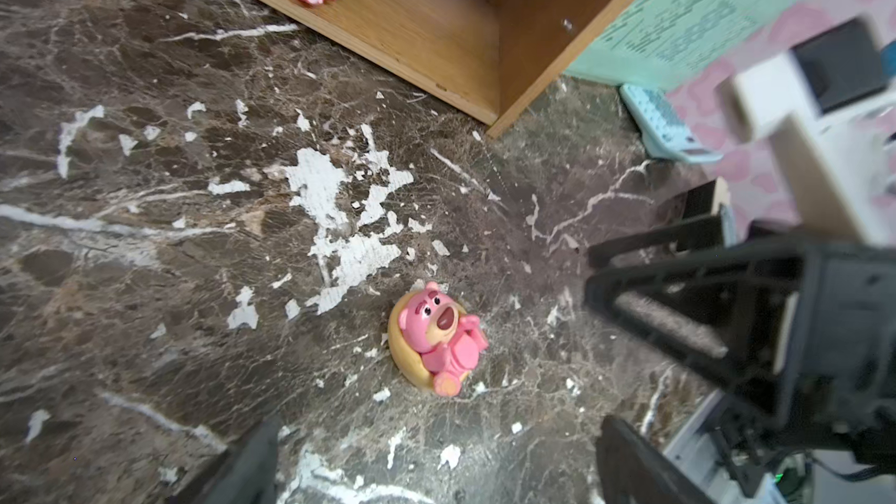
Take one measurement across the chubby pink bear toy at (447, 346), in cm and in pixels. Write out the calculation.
Actual size ≈ 5.3 cm
Edges: (402, 310), (474, 368)
Apparent size = sqrt((474 - 402)^2 + (368 - 310)^2) = 92 px
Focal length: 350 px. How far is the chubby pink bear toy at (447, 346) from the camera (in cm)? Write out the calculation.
Distance from the camera = focal length * actual size / apparent size = 350 * 5.3 / 92 = 20.2 cm
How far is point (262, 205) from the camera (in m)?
0.212
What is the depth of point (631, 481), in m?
0.081
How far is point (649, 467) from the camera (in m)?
0.075
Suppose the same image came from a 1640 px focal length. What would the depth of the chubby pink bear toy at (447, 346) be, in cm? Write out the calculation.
Distance from the camera = focal length * actual size / apparent size = 1640 * 5.3 / 92 = 94.5 cm
